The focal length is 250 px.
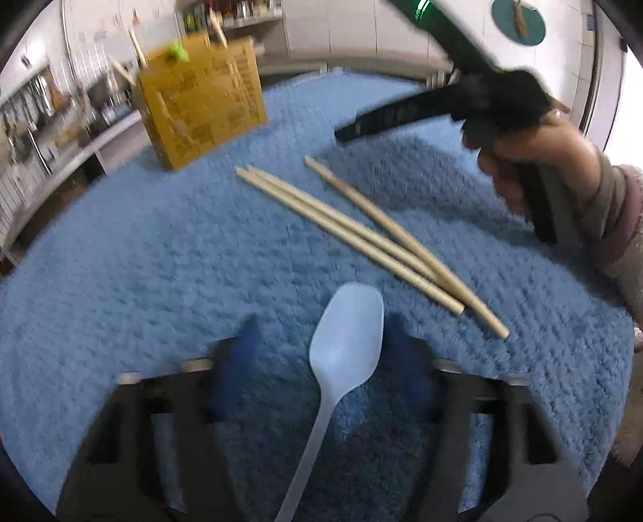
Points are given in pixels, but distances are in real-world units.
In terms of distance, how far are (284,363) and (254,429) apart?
1.48 inches

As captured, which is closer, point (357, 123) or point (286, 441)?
point (286, 441)

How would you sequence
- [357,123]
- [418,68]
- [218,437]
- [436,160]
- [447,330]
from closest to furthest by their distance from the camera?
1. [218,437]
2. [447,330]
3. [357,123]
4. [436,160]
5. [418,68]

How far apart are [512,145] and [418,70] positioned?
0.96 metres

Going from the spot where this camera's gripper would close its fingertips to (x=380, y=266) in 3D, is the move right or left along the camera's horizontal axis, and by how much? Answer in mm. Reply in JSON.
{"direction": "right", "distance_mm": 36}

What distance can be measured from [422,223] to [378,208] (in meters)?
0.04

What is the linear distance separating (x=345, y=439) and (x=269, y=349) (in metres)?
0.06

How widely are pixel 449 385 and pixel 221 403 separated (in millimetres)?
75

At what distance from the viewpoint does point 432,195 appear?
0.19 metres

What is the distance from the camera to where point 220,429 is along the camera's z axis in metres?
0.09

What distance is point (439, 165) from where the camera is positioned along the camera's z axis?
217mm

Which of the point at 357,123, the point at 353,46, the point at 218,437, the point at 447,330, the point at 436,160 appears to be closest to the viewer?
the point at 218,437

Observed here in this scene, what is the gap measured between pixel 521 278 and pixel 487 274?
30 millimetres

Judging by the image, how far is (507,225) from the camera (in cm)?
16.1

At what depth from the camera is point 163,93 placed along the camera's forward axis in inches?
7.22

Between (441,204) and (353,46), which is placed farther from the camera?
(353,46)

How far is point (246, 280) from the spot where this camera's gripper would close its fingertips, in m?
0.05

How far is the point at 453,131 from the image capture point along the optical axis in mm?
273

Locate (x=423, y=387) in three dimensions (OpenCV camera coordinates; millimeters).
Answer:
(35, 45, 71)

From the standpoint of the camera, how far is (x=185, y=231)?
0.18 m

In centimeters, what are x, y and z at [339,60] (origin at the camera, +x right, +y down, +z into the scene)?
(8.0, -86.7, 84.9)

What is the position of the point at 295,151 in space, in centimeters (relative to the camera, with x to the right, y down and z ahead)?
(-2.7, -11.1, 24.6)

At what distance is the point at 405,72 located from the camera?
77.6 cm

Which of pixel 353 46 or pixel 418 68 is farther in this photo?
pixel 353 46

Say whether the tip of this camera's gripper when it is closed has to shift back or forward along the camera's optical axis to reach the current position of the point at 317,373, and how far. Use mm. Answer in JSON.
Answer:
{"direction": "back", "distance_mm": 23}

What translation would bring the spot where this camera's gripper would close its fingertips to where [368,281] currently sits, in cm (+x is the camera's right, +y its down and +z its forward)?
(2.7, -2.0, 1.0)

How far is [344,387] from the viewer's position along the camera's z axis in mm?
102
